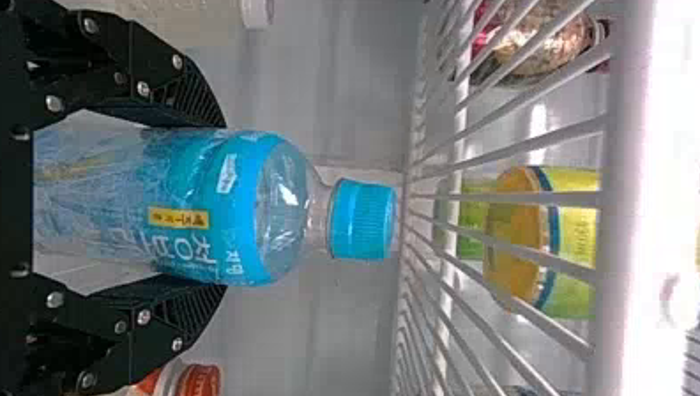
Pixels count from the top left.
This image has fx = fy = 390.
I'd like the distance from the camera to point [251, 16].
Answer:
259 mm
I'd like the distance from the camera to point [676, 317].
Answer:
64 mm
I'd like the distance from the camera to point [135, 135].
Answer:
167 mm
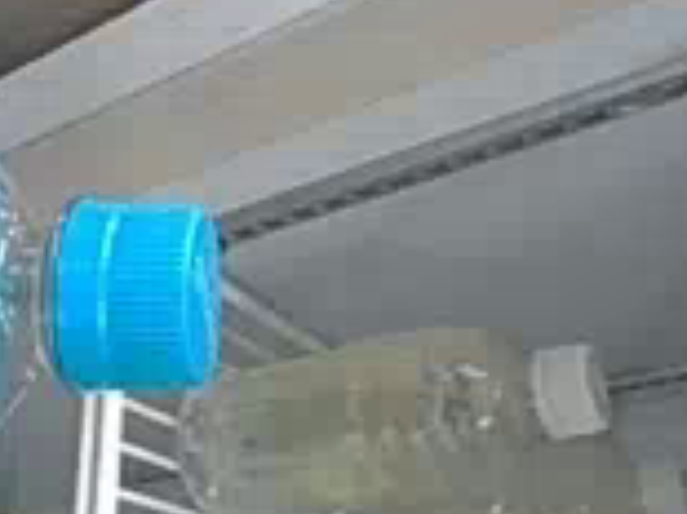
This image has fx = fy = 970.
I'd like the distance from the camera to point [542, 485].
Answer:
430 mm
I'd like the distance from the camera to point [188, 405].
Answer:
371 mm
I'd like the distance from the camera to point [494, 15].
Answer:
296 mm
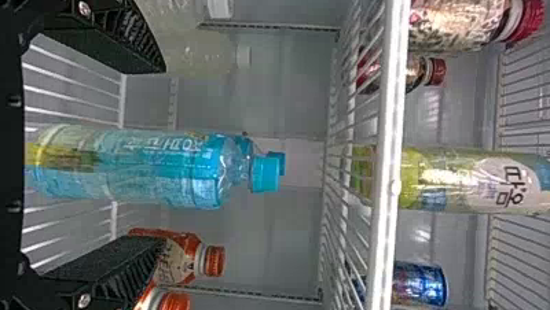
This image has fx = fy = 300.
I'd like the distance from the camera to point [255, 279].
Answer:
537 mm
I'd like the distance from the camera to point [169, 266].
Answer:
370 mm
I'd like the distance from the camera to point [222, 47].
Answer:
376 mm
